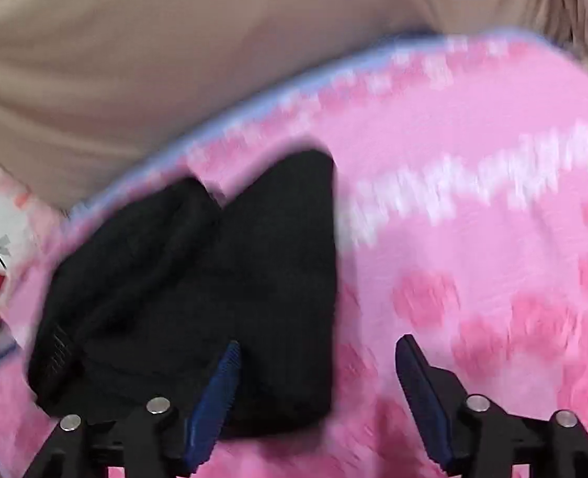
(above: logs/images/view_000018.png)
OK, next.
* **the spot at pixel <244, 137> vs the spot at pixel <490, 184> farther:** The spot at pixel <244, 137>.
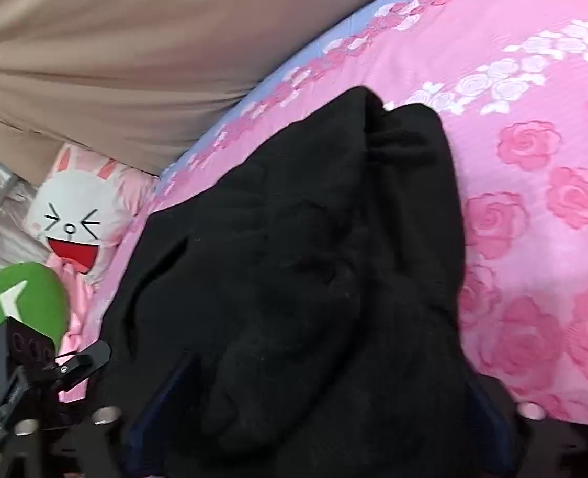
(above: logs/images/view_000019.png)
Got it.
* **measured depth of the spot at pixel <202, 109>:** 26.2 inches.
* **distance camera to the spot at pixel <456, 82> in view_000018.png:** 13.0 inches.
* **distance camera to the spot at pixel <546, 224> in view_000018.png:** 6.2 inches.
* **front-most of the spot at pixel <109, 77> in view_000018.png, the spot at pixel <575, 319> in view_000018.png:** The spot at pixel <575, 319> in view_000018.png.
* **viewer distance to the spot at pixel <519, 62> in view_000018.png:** 12.2 inches.
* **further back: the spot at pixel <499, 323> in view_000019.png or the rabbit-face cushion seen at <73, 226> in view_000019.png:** The rabbit-face cushion seen at <73, 226> in view_000019.png.
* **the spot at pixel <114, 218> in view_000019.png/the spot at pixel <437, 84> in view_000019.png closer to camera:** The spot at pixel <437, 84> in view_000019.png.
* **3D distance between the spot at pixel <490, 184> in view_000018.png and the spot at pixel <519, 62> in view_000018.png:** 11.2 inches.
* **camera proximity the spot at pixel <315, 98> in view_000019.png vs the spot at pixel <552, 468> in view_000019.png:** The spot at pixel <552, 468> in view_000019.png.
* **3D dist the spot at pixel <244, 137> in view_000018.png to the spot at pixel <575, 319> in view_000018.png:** 18.1 inches.
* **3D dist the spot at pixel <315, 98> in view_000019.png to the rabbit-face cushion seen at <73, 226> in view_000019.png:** 31.0 inches.
